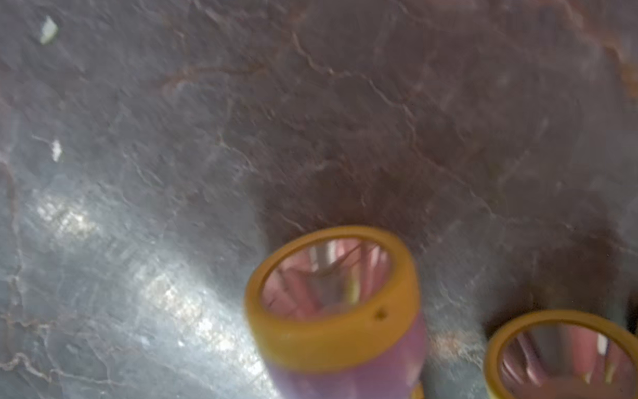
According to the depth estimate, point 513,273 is 127 mm from the camera.
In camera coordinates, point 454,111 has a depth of 109 mm.
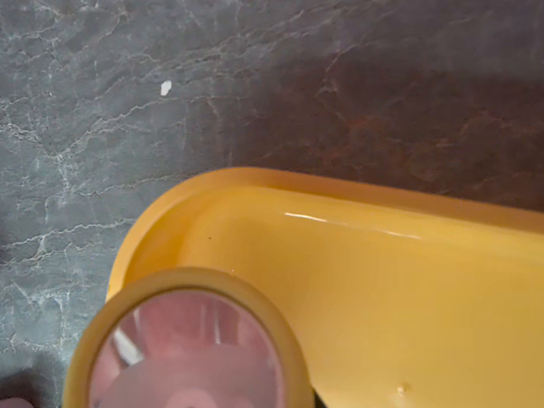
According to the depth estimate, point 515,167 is 197 mm from the camera.
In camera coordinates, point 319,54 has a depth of 193 mm.
